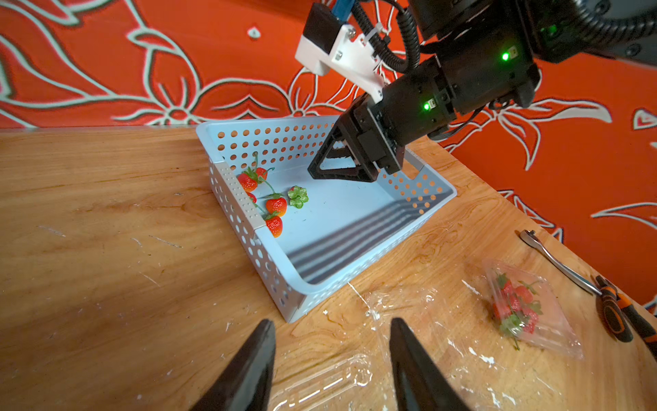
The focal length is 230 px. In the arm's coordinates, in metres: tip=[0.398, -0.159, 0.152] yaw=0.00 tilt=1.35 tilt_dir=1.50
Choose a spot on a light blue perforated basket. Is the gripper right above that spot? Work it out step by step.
Light blue perforated basket: pixel (357, 219)
Spot straight below the gripper: (279, 403)
Offset right in the image ~ 0.080 m
Offset up in the image ~ 0.205 m
Image right, in the arm's axes = (cos(yaw), sin(yaw)) = (cos(0.00), sin(0.00)) = (1.000, 0.000)
Image up, in the arm's axes = (-sin(yaw), cos(yaw)) = (0.000, 1.000)
Move = offset right * image right + offset up * image up = 0.080 * (1.000, 0.000) + 0.205 * (0.000, 1.000) = (0.080, 0.205) m
New position = tip + move = (0.398, -0.159) + (0.080, 0.205) = (0.478, 0.046) m
Length of the move = sqrt(0.080**2 + 0.205**2) = 0.220 m
Lined up (within 0.02 m)? 0.220 >= 0.02, so no
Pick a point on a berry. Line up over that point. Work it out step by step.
Berry: pixel (523, 291)
Spot straight below the gripper: (279, 403)
Offset right in the image ~ 0.296 m
Offset up in the image ~ 0.116 m
Image right, in the arm's axes = (cos(yaw), sin(yaw)) = (cos(0.00), sin(0.00)) = (1.000, 0.000)
Image up, in the arm's axes = (-sin(yaw), cos(yaw)) = (0.000, 1.000)
Move = offset right * image right + offset up * image up = 0.296 * (1.000, 0.000) + 0.116 * (0.000, 1.000) = (0.296, 0.116) m
New position = tip + move = (0.398, -0.159) + (0.296, 0.116) = (0.694, -0.043) m
Length of the move = sqrt(0.296**2 + 0.116**2) = 0.318 m
Lined up to begin with (within 0.02 m)? 0.318 >= 0.02, so no
